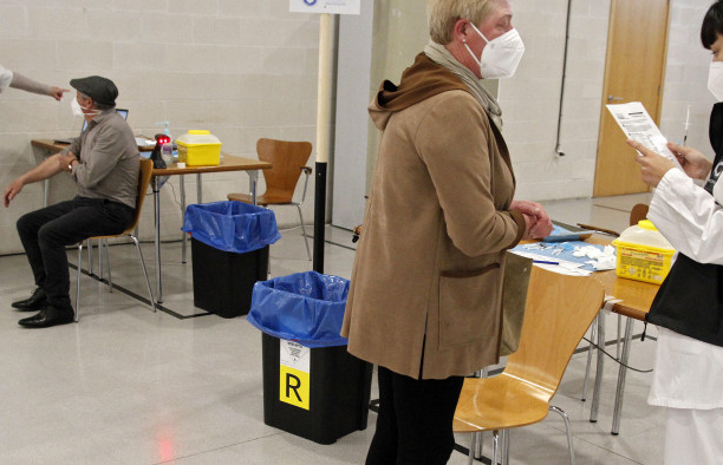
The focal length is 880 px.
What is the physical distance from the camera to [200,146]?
17.3 feet

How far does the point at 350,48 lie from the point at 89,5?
1.97 meters

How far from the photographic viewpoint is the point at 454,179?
5.98 ft

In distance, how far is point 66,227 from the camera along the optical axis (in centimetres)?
450

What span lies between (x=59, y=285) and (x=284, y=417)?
1.75 metres

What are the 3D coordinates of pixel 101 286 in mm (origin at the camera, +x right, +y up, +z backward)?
(-1547, -321, -5250)

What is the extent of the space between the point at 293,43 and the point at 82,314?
302cm

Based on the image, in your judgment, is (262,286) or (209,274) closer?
(262,286)

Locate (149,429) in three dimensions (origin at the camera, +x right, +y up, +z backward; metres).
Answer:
(-0.80, -0.74, -3.31)

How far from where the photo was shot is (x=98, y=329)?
446 centimetres

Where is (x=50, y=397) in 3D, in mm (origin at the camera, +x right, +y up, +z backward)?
(-1260, -668, -3561)

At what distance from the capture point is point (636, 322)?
4.94m

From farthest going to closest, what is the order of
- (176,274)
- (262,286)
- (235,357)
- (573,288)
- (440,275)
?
1. (176,274)
2. (235,357)
3. (262,286)
4. (573,288)
5. (440,275)

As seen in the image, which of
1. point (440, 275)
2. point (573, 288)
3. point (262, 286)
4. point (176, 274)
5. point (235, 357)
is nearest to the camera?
point (440, 275)

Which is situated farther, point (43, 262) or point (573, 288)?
point (43, 262)

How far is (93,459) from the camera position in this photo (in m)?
3.04

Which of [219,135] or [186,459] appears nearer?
[186,459]

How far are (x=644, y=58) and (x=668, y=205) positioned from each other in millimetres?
8099

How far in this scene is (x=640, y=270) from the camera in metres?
2.94

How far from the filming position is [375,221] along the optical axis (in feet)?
6.46

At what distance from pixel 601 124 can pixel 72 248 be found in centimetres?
553

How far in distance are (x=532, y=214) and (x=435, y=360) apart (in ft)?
1.40

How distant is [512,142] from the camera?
27.4 feet
